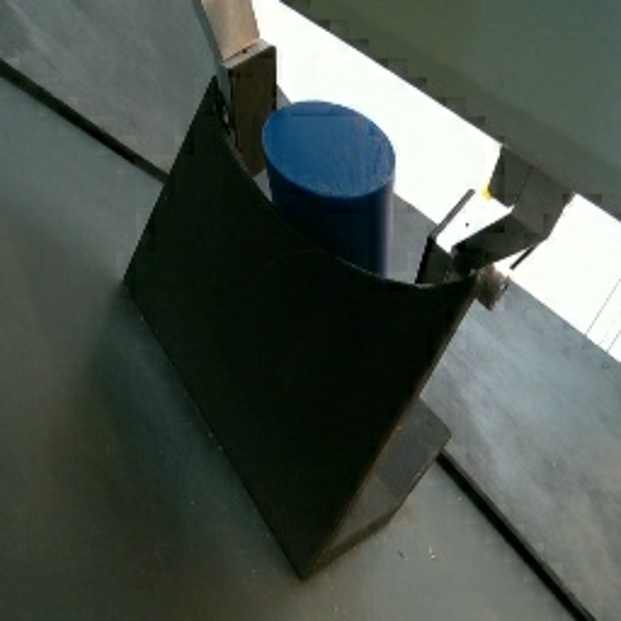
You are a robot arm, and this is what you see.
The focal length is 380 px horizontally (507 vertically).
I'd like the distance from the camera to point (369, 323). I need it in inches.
4.0 in
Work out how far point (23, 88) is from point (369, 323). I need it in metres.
0.316 m
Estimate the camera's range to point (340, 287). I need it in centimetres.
10.8 cm
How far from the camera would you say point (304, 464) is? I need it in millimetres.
107 mm
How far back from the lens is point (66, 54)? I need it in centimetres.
30.4 cm
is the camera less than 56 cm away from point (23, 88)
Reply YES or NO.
YES
